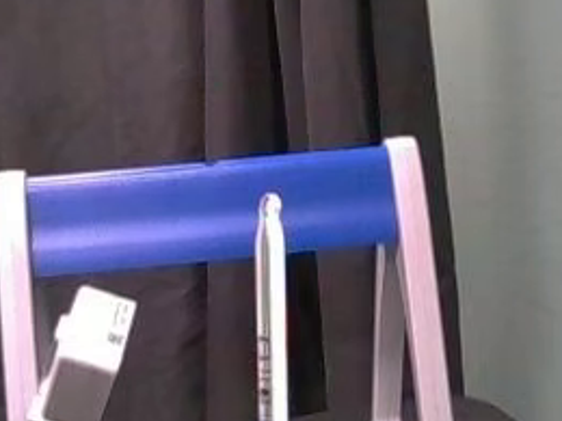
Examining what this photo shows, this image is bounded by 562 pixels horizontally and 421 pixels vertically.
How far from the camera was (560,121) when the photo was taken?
1126 mm

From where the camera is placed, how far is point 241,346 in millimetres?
1131

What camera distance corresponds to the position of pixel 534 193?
1.208 metres

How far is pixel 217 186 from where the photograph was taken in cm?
59.3

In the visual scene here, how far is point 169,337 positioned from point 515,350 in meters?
0.529

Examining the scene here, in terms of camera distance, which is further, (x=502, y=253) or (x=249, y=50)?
(x=502, y=253)

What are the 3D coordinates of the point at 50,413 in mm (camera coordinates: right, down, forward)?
(-89, 79, 329)

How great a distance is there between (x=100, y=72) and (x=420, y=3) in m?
0.504

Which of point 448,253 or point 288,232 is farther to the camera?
point 448,253

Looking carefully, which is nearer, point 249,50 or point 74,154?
point 249,50

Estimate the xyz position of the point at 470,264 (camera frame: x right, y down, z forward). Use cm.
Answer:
(30.7, 8.7, 142.3)

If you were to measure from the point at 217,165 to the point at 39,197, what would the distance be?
12.4 cm

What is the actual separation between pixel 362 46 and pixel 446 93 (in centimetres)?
52.2

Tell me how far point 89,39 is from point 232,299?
43.3cm

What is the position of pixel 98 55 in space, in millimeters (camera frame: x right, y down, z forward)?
(-267, -228, 1218)

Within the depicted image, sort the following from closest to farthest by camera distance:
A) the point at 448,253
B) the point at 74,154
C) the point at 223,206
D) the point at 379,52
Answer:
the point at 223,206 → the point at 379,52 → the point at 448,253 → the point at 74,154

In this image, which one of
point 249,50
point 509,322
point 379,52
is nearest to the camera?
point 379,52

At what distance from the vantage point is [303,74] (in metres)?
0.966

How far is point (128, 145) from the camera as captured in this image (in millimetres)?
1230

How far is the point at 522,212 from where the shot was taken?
4.112 ft

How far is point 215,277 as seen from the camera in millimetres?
1129

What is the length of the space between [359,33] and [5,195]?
48.5 centimetres

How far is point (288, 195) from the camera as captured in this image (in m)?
0.601
